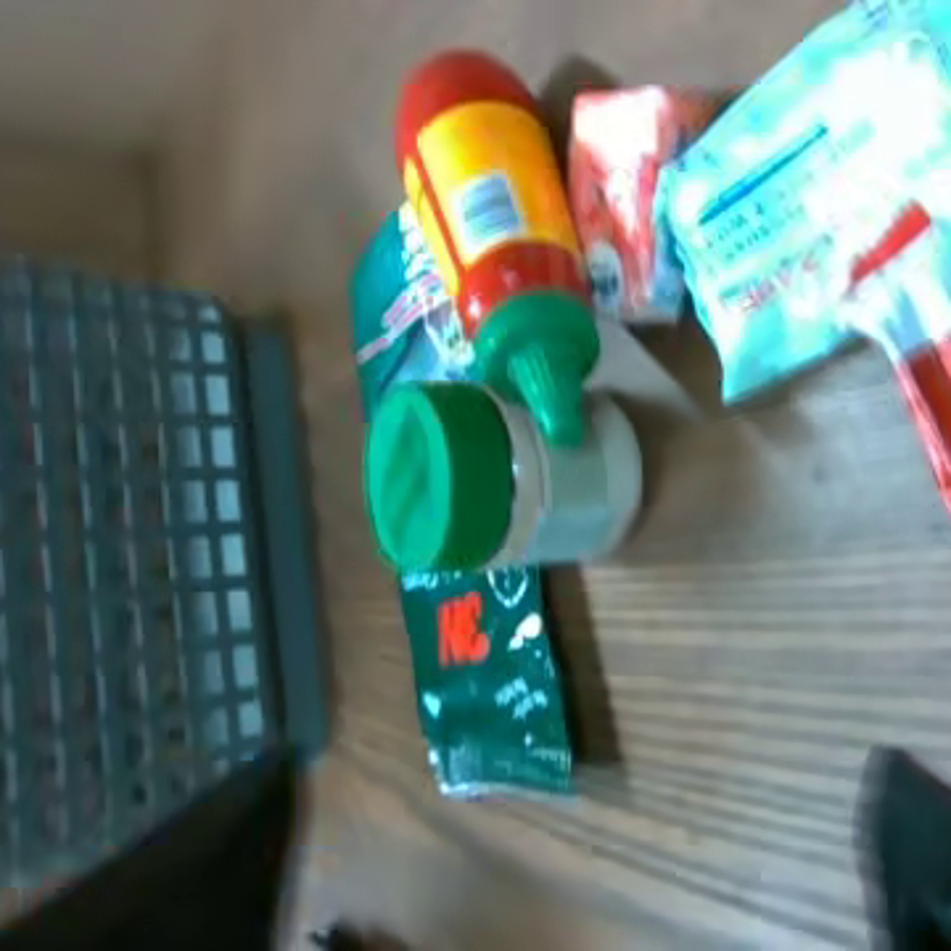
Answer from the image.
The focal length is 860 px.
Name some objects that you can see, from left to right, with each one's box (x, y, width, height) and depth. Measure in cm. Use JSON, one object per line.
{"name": "dark green packet", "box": [351, 209, 222, 589], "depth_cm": 38.2}
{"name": "jar with green lid", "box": [365, 383, 277, 188], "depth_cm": 27.2}
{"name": "red yellow sauce bottle", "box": [396, 50, 204, 394], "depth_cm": 29.3}
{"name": "red snack packet", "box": [568, 87, 148, 235], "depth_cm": 28.3}

